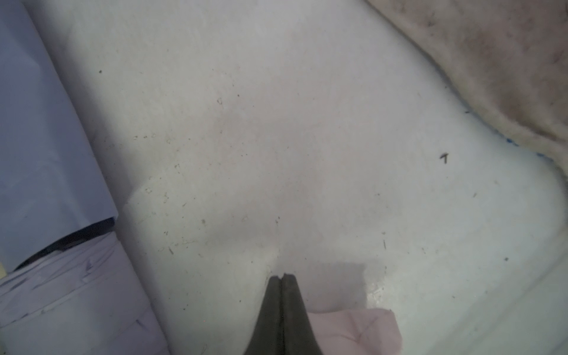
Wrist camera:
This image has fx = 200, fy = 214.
Input: Is the gap between the camera and the spot at pixel (241, 295) smaller than 5.3 cm? True or false?
Output: False
Input: Please tell me the depth of the pleated lavender umbrella at pixel (62, 291) as seen from the camera.
Output: Relative to the camera, the pleated lavender umbrella at pixel (62, 291) sits at a depth of 9.9 cm.
Input: Distance of the spot at pixel (450, 91) from camera < 6.1 cm? True or false?
Output: False
Input: How far is the spot at pixel (463, 194) away from the spot at pixel (62, 247)?
Output: The estimated distance from the spot at pixel (62, 247) to the spot at pixel (463, 194) is 22.0 cm.
Input: what depth is the spot at pixel (222, 270) at
Output: The z-distance from the camera to the spot at pixel (222, 270) is 13.0 cm.
Input: how far away is the pleated lavender umbrella at pixel (62, 291) from the spot at pixel (222, 270)
Output: Between the spot at pixel (222, 270) and the pleated lavender umbrella at pixel (62, 291), the distance is 7.7 cm.
Input: What depth would a depth sensor at the camera report for the spot at pixel (62, 247)?
Output: The spot at pixel (62, 247) appears at a camera distance of 10.5 cm.
